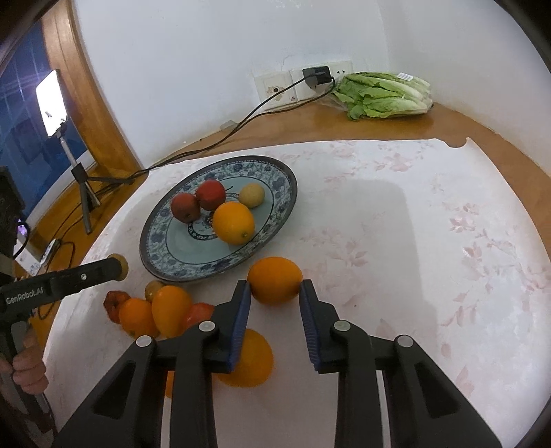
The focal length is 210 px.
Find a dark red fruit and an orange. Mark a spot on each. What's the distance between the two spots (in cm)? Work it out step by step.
Dark red fruit: pixel (184, 206), depth ≈ 19.8 cm
Orange: pixel (274, 279), depth ≈ 11.5 cm
Gap across the image ≈ 10.4 cm
Depth gap = 19.8 - 11.5 = 8.3 cm
Straight-line distance = sqrt(gap across the image^2 + depth gap^2) = sqrt(10.4^2 + 8.3^2) = 13.3 cm
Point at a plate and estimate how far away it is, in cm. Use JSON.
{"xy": [176, 251], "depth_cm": 19.1}
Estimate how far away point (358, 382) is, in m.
0.05
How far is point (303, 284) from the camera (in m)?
0.11
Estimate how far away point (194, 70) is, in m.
0.34
